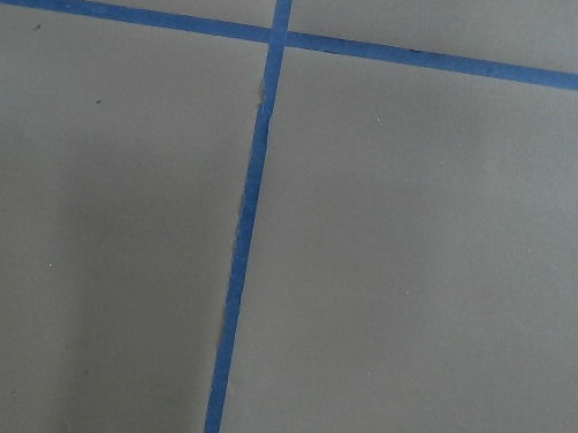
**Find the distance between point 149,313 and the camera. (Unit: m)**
0.349

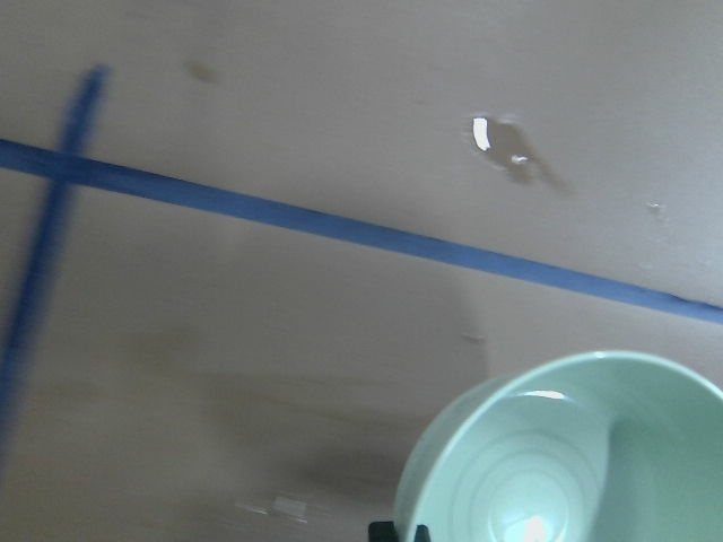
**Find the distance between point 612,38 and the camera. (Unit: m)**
0.269

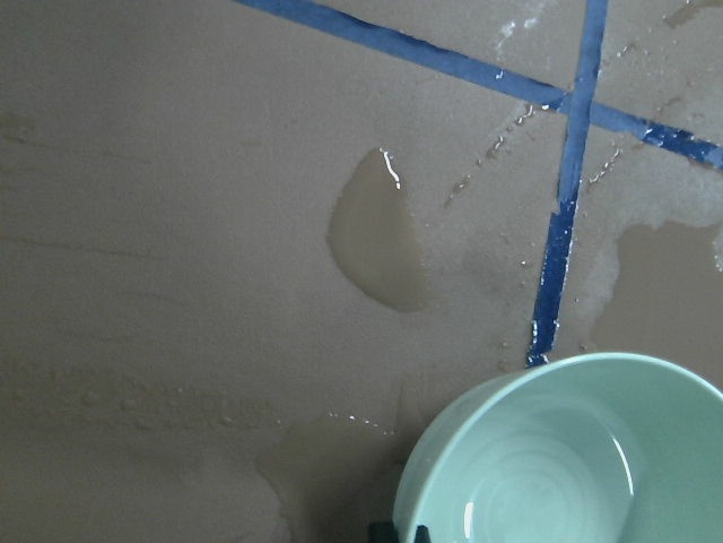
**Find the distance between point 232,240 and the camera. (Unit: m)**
0.179

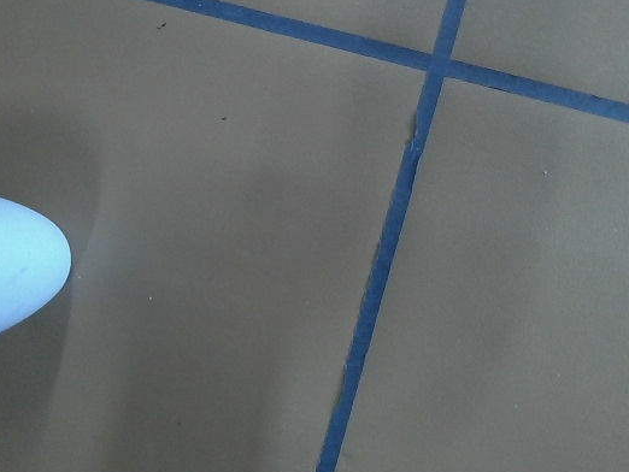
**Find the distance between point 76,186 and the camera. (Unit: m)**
0.323

